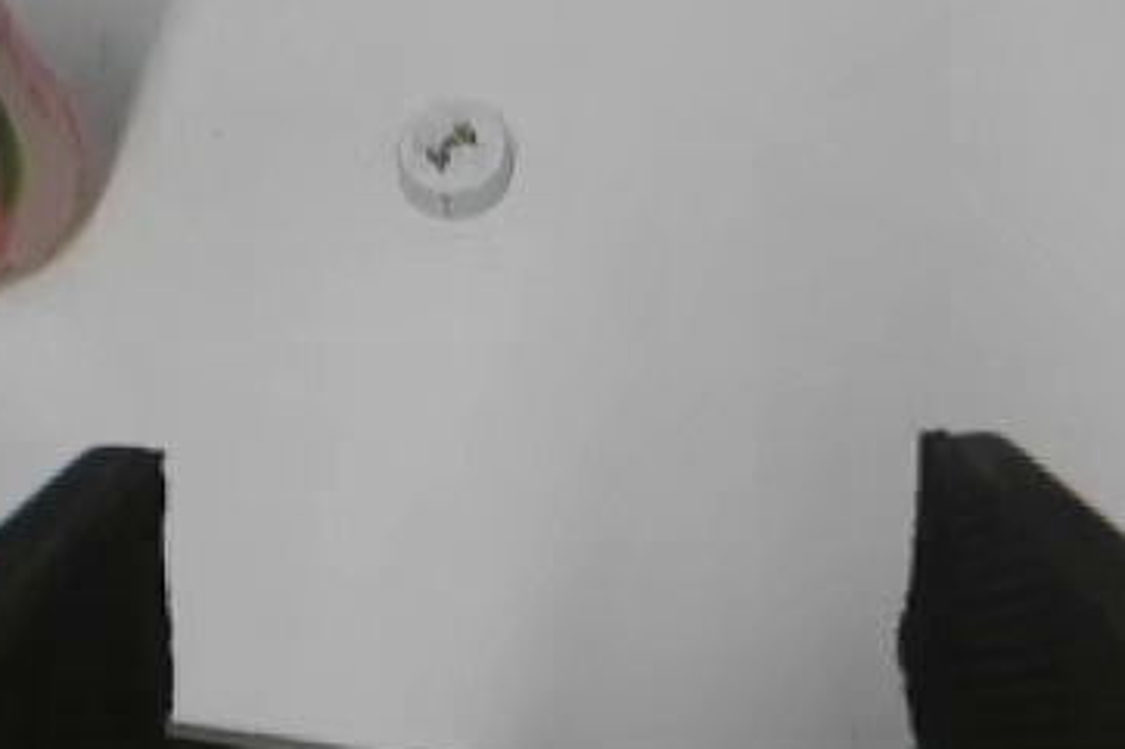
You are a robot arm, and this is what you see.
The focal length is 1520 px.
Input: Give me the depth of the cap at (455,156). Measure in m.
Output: 0.395 m
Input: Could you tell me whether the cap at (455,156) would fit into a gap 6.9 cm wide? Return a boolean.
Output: true
